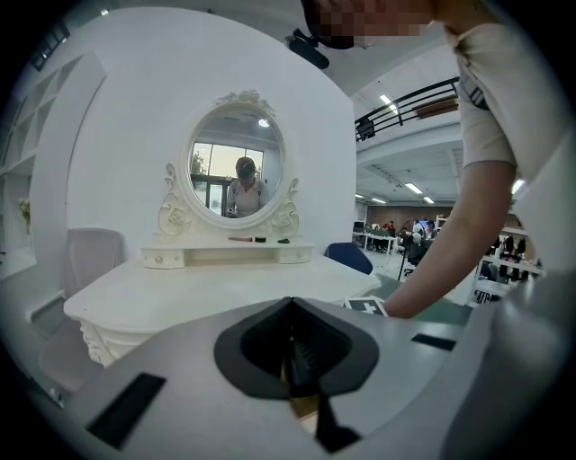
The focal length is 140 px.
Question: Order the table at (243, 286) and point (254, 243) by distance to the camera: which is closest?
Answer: the table at (243, 286)

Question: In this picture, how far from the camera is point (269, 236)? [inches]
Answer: about 26.0 inches

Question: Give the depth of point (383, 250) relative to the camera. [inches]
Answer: about 153.8 inches

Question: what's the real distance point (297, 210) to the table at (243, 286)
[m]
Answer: about 0.475 metres

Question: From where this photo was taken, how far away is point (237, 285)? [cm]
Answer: about 37.0 centimetres

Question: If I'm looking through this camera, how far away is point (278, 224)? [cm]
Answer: about 67.6 centimetres

